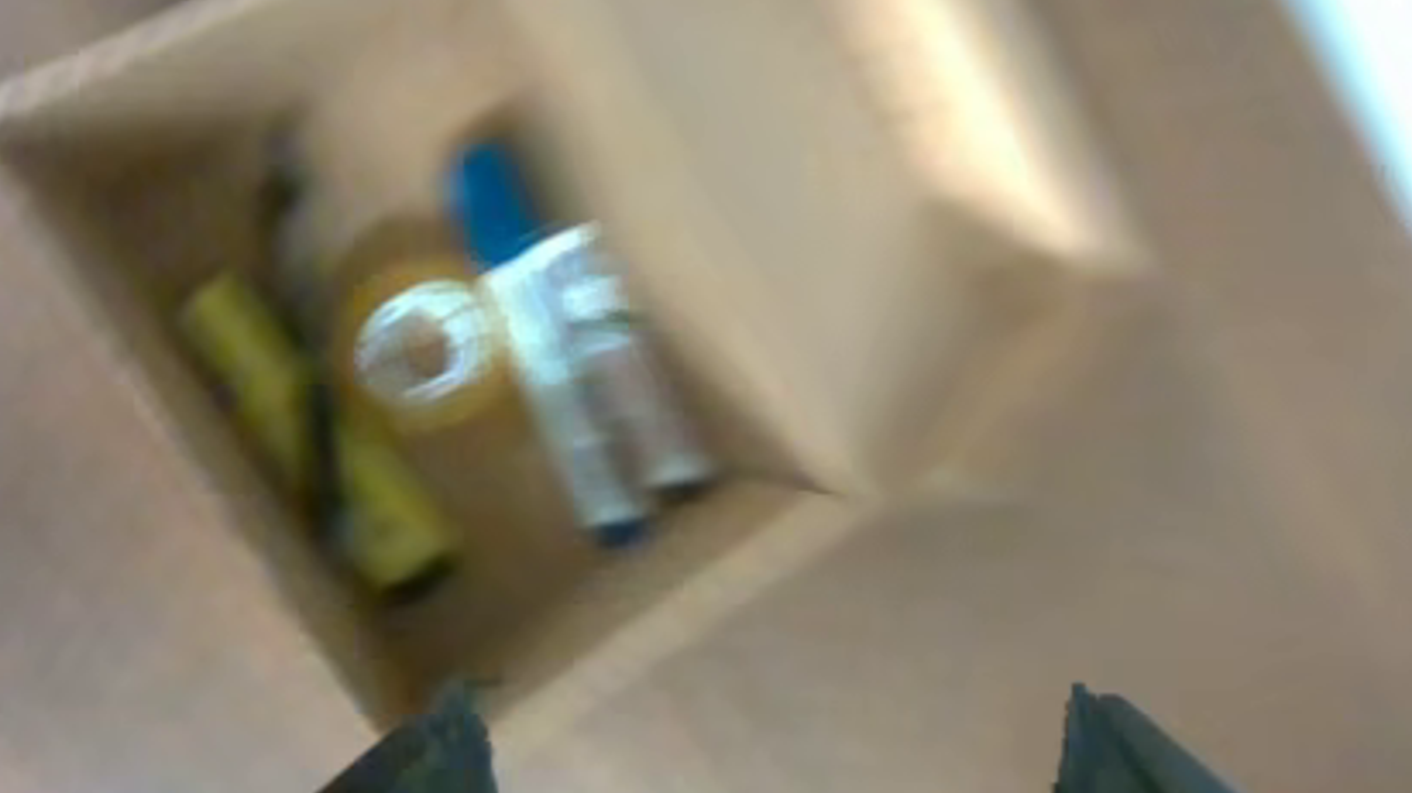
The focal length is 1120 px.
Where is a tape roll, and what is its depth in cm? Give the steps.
Location: (417, 358)
Edge pixels: (378, 271), (455, 425)
Size in the image = √((455 - 378)² + (425 - 271)²) = 172 px
Physical size ≈ 5.6 cm
Distance = focal length · physical size / size in the image = 1120 · 5.6 / 172 = 36.5 cm
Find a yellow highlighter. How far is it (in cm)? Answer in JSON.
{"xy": [400, 537], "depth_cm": 35.6}
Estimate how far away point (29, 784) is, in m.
0.334
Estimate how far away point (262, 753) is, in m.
0.354
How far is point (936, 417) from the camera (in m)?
0.355
